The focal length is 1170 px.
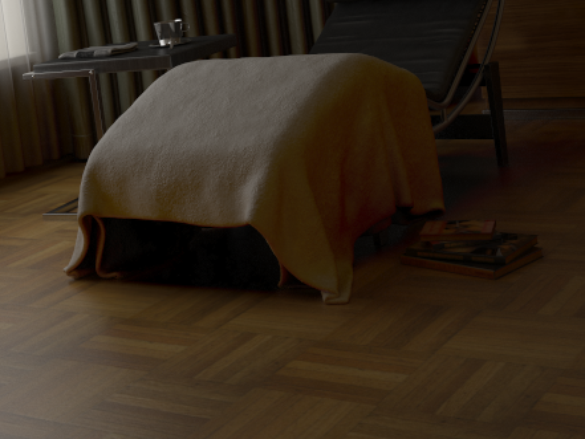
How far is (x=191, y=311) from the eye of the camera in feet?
9.30

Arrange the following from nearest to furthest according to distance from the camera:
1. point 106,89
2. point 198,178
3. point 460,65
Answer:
point 198,178 < point 460,65 < point 106,89

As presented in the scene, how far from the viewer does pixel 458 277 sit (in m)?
2.87

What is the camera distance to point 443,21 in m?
3.83

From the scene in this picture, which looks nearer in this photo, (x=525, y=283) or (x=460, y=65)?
(x=525, y=283)

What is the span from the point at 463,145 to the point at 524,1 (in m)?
0.65

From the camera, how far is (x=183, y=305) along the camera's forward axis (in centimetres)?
288

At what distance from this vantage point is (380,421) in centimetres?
215

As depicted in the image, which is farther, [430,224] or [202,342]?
[430,224]

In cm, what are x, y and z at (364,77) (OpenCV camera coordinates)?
(19, -37, 309)

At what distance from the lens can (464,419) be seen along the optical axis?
213 cm

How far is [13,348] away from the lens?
8.89 feet

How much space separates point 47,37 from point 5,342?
2.21 m

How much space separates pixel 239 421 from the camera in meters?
2.21

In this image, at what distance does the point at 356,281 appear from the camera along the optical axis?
9.58 ft

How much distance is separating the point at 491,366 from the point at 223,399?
511mm

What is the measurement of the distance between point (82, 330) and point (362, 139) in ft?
2.83

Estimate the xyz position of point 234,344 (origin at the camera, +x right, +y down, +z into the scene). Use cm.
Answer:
(-13, 26, 259)

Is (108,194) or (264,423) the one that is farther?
(108,194)

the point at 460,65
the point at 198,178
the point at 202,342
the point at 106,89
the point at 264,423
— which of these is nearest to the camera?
the point at 264,423

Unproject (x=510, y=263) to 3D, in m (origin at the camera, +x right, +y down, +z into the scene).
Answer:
(0.51, 0.10, 2.86)

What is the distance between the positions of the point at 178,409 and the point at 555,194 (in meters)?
1.63

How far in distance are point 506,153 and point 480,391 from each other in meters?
1.82
